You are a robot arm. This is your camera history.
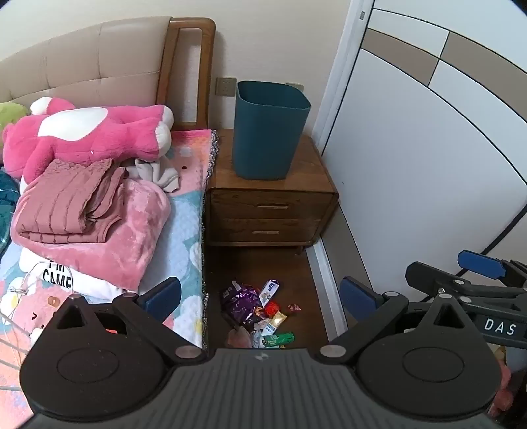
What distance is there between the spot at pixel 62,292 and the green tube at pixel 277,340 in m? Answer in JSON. {"value_m": 0.778}
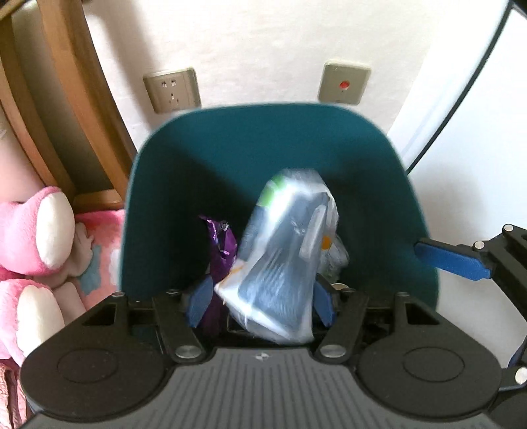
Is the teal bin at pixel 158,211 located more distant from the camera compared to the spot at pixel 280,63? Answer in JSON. {"value": false}
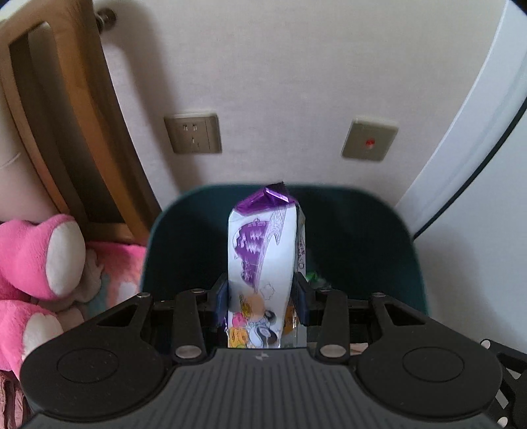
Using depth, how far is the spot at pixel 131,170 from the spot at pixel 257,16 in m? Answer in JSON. {"value_m": 0.247}
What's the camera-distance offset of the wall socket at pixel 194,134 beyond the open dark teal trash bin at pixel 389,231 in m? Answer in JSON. {"value_m": 0.154}
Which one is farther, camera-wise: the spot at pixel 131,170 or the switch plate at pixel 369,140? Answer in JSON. {"value": "switch plate at pixel 369,140"}
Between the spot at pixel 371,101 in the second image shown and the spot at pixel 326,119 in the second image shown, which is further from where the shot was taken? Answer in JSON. {"value": "spot at pixel 371,101 in the second image shown"}
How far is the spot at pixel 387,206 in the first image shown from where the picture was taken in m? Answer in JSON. {"value_m": 0.712}
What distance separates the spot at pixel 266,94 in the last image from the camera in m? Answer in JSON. {"value_m": 0.297}
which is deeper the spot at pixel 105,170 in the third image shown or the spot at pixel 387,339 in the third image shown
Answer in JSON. {"value": "spot at pixel 105,170 in the third image shown"}
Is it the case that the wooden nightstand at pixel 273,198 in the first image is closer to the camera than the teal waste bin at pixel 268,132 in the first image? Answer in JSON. {"value": false}
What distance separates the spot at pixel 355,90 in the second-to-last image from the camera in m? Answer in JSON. {"value_m": 0.369}
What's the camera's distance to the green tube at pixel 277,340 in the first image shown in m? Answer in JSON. {"value_m": 0.894}
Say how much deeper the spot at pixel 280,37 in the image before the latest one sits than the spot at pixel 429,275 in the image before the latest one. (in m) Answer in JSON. {"value_m": 0.141}
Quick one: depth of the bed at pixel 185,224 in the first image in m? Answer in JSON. {"value_m": 0.653}
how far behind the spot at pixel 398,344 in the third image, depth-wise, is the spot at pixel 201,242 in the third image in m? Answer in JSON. {"value_m": 0.175}
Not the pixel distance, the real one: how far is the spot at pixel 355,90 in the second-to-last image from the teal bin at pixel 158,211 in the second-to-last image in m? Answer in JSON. {"value_m": 0.382}
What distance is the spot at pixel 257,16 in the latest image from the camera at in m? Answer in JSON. {"value_m": 0.201}
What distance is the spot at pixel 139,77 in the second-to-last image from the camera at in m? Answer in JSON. {"value_m": 0.300}
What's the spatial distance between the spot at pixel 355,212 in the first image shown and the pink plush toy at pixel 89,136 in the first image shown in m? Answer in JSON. {"value_m": 0.950}
